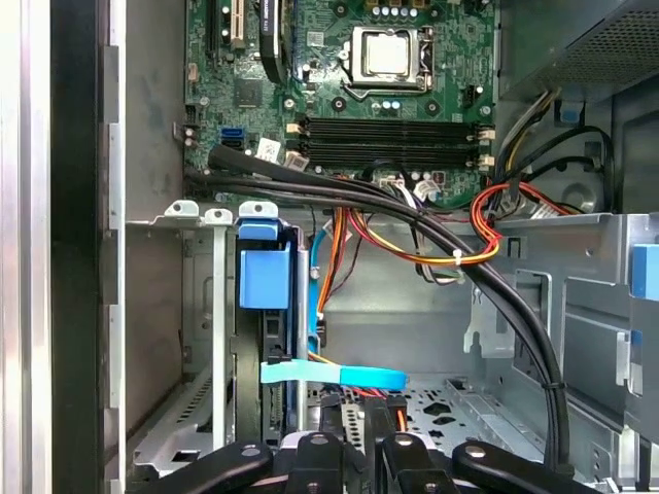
Find the distance between the surface at (152, 433) and the camera. (in centimeters)
=> 21.3
Report the depth value at the surface at (400, 176). (in centimeters)
=> 31.3
Relative to the camera, is the surface at (171, 240) nearer than the surface at (256, 222)? (yes/no)
=> No
Find the depth of the surface at (525, 164). (in centimeters)
=> 31.6
